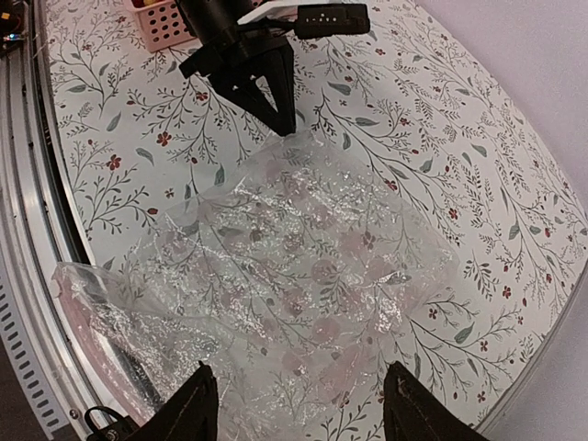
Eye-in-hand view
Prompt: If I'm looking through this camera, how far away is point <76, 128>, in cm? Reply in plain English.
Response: The depth of point <76, 128> is 31.0 centimetres.

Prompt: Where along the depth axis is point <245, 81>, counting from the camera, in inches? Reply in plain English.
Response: Relative to the camera, point <245, 81> sits at a depth of 9.8 inches.

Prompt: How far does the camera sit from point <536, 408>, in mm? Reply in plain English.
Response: Point <536, 408> is at a depth of 269 millimetres.

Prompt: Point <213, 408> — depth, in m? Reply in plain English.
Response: The z-distance from the camera to point <213, 408> is 0.087 metres.

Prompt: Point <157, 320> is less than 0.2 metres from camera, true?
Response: no

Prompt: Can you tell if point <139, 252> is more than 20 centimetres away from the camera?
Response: yes

